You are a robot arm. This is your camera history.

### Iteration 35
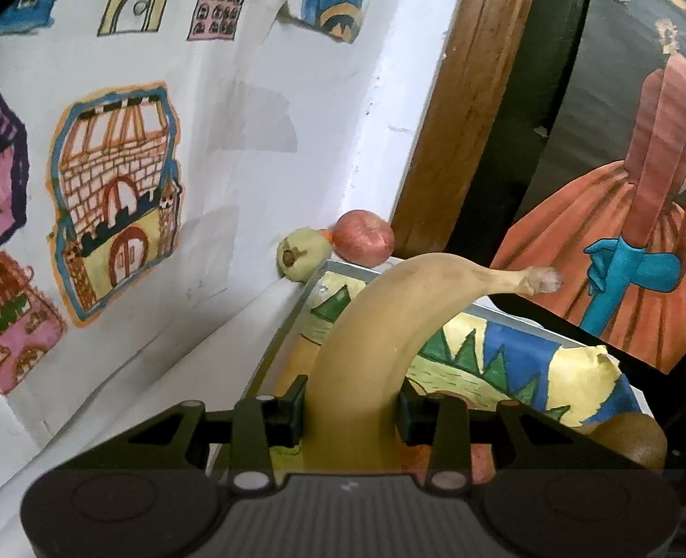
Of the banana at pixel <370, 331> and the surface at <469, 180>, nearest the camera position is the banana at pixel <370, 331>.

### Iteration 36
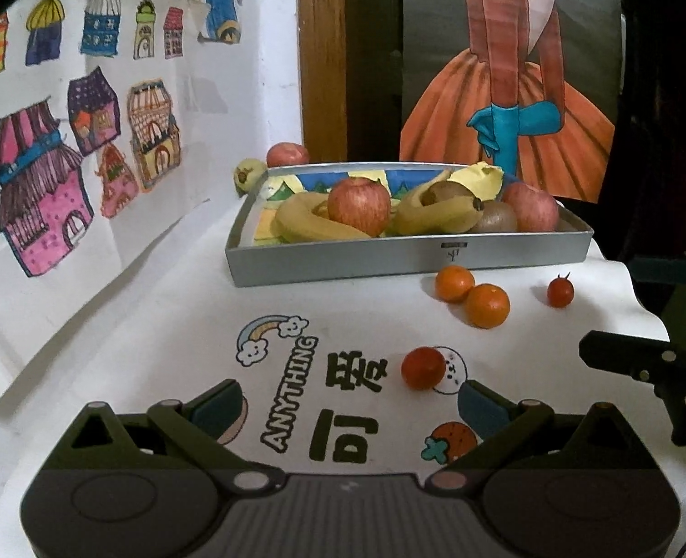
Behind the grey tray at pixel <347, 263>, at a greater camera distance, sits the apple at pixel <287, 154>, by 23 centimetres.

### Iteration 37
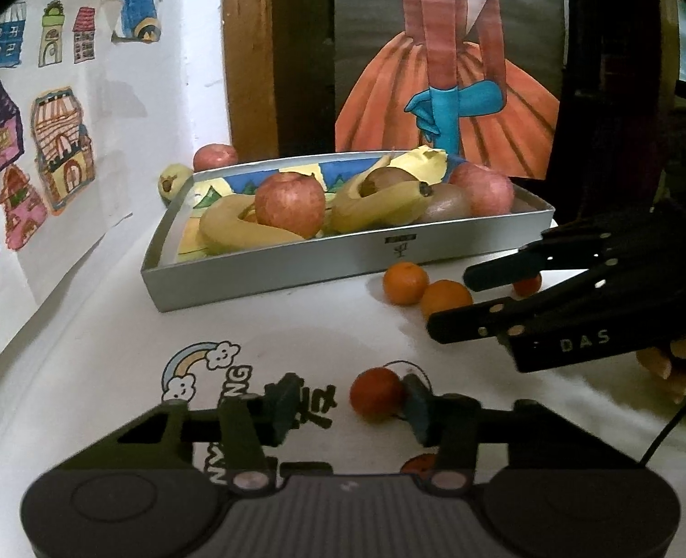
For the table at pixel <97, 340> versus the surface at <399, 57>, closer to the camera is the table at pixel <97, 340>.

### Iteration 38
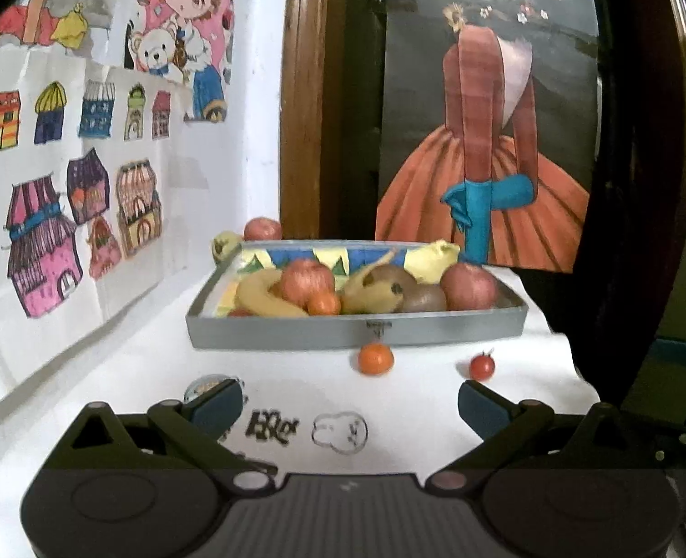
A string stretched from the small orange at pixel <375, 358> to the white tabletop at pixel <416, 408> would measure 6 centimetres.
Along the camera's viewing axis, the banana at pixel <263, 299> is 35 centimetres out.
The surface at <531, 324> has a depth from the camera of 37 centimetres.
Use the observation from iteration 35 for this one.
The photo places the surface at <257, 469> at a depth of 6 centimetres.
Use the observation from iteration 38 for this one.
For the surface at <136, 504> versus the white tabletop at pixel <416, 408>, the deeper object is the white tabletop at pixel <416, 408>.
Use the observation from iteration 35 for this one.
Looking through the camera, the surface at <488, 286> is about 15 centimetres away.
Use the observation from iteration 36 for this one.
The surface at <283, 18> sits 44 centimetres from the camera.
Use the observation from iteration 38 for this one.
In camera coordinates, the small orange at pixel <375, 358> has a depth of 28 centimetres.
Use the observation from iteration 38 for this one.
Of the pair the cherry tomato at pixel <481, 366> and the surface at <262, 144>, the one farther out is the surface at <262, 144>.
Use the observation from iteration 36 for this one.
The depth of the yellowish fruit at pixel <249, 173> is 45 centimetres.
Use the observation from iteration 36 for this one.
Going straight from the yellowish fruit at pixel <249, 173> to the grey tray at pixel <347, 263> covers 26 centimetres.
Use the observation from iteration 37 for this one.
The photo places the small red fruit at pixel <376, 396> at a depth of 14 centimetres.
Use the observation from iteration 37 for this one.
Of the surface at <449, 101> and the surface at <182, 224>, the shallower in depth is the surface at <182, 224>.
